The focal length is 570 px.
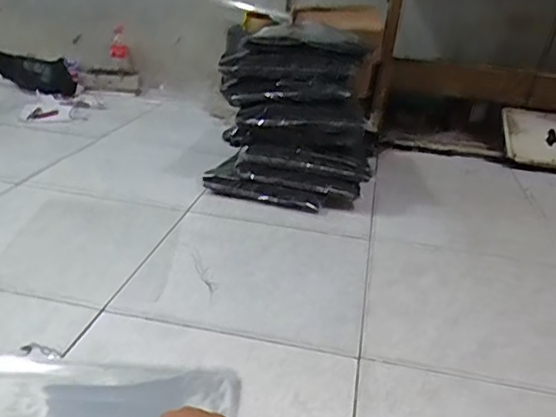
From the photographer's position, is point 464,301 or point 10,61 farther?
point 10,61

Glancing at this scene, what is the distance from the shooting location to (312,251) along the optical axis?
1.131 meters

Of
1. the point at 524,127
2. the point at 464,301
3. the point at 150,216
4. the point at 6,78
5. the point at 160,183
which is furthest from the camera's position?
the point at 6,78

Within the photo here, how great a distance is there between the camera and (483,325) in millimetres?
906

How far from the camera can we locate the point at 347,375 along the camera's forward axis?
0.800 metres

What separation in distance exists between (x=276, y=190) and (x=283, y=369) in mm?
576

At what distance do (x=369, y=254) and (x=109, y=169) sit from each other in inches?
29.44

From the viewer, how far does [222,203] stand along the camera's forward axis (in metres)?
1.311

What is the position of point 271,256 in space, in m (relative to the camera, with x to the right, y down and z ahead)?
(-0.013, 0.094, 1.109)

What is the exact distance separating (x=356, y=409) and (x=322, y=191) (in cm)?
64.2

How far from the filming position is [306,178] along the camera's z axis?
1305 millimetres

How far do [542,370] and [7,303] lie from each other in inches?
32.24

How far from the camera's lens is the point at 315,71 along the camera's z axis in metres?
1.302

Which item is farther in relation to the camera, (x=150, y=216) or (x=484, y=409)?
(x=150, y=216)

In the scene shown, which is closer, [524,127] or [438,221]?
[438,221]

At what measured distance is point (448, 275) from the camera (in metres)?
1.114

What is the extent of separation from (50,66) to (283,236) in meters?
1.491

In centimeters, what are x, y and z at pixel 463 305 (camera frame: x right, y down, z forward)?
(30.7, 16.0, 93.9)

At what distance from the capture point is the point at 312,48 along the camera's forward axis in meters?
1.288

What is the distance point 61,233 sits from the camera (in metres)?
1.133

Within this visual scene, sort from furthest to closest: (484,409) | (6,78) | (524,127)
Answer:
(6,78) → (524,127) → (484,409)

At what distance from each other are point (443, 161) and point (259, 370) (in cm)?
130.9

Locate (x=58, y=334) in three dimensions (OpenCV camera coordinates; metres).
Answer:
(-0.318, 0.183, 0.822)
